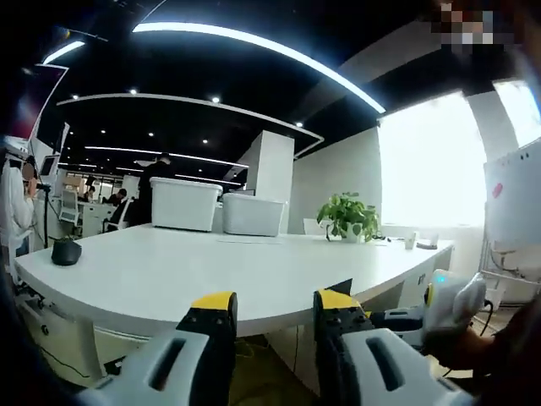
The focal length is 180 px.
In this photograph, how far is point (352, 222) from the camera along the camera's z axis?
1020 mm

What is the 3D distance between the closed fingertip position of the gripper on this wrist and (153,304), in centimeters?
14.6

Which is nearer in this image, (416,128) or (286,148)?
(416,128)

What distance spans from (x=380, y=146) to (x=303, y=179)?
90.64 inches

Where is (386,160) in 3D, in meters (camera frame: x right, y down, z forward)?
(1.751, -0.717, 2.370)

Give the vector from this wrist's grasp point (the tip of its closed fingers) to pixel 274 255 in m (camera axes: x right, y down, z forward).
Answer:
(-0.003, 0.105, 0.423)

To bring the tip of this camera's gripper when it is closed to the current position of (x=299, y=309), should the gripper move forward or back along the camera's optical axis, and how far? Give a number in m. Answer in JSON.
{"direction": "forward", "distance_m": 0.066}

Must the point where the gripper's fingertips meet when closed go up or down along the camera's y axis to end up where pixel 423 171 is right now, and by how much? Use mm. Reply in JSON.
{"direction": "up", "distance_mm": 514}

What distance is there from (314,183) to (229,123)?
230.9cm

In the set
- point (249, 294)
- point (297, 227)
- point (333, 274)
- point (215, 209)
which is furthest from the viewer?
point (297, 227)

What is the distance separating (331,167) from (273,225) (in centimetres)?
283.1

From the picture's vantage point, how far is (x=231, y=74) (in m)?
2.062

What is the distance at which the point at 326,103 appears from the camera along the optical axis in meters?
2.639

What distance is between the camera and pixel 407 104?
73.93 inches

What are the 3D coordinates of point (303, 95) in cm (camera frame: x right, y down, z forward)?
(45.6, -181.1, 250.4)

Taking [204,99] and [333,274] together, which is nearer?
[333,274]

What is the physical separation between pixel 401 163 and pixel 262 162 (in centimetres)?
243.3

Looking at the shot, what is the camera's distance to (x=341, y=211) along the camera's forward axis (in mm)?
1063

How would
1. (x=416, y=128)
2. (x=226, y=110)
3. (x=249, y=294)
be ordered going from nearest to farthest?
(x=249, y=294), (x=416, y=128), (x=226, y=110)

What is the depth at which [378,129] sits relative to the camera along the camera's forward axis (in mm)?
2478

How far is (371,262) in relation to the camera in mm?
454

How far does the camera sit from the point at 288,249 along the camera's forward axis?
665mm

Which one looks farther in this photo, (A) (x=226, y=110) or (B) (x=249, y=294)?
(A) (x=226, y=110)

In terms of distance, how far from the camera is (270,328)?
0.551 feet

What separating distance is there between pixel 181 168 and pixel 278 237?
5.310 m

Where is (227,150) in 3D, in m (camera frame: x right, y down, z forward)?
(-1.321, -1.517, 4.604)

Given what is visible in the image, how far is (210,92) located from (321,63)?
189.6 cm
